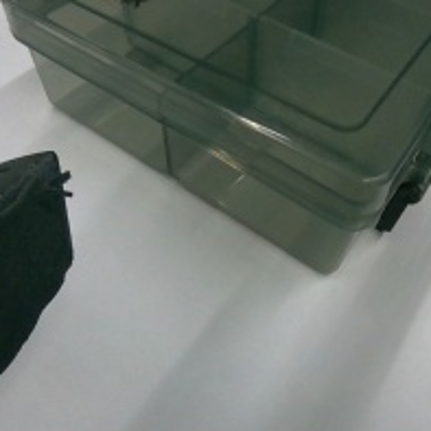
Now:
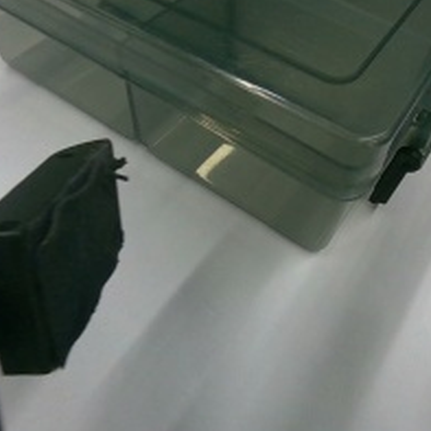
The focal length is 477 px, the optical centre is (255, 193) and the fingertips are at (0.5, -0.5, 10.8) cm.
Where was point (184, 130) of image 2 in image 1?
[210, 166]
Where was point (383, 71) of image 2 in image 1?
[385, 119]
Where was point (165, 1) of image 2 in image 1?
[196, 58]
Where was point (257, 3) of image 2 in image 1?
[275, 58]
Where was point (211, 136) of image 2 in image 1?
[233, 172]
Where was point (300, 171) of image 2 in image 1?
[313, 204]
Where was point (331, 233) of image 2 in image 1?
[341, 257]
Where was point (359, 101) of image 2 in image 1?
[364, 147]
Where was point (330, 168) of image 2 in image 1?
[339, 202]
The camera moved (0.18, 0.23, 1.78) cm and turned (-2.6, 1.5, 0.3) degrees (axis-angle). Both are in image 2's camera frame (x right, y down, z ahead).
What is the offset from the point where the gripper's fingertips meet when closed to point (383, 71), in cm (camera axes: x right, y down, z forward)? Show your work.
Match in image 1: (385, 119)
Lens distortion: small
Corrected for the turn = (385, 119) rotated by (2.6, -1.5, -0.3) degrees = (372, 97)
Shift in y = 97 - 71 = 26 px
Pixels from centre = 97 - 193 = -96 px
Depth = (focal length × move down - pixels from centre × move ahead) / shift = (477 × 0.23 - (-96) × 1.78) / 26 = (109.71 - (-170.88)) / 26 = 280.59 / 26 = 10.8 cm
Right of the camera = (x - centre x) × depth / focal length = (383 - 255) × 10.8 / 477 = 2.9 cm
Down from the camera = (y - centre y) × depth / focal length = (71 - 193) × 10.8 / 477 = -2.8 cm
From the fingertips = (right, down, depth) - fingertips = (2.9, -2.8, 10.8) - (0.5, -0.5, 10.8) = (2.4, -2.3, 0.0) cm
Would the fingertips close on that exact spot? no
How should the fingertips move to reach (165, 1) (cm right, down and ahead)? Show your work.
Match in image 1: (196, 58)
Lens distortion: small
Corrected for the turn = (196, 58) rotated by (2.6, -1.5, -0.3) degrees = (182, 34)
Shift in y = 34 - 1 = 33 px
Pixels from centre = 34 - 193 = -159 px
Depth = (focal length × move down - pixels from centre × move ahead) / shift = (477 × 0.23 - (-159) × 1.78) / 33 = (109.71 - (-283.02)) / 33 = 392.73 / 33 = 11.9 cm
Right of the camera = (x - centre x) × depth / focal length = (165 - 255) × 11.9 / 477 = -2.2 cm
Down from the camera = (y - centre y) × depth / focal length = (1 - 193) × 11.9 / 477 = -4.8 cm
From the fingertips = (right, down, depth) - fingertips = (-2.2, -4.8, 11.9) - (0.5, -0.5, 10.8) = (-2.7, -4.3, 1.1) cm
Would the fingertips close on that exact spot? no
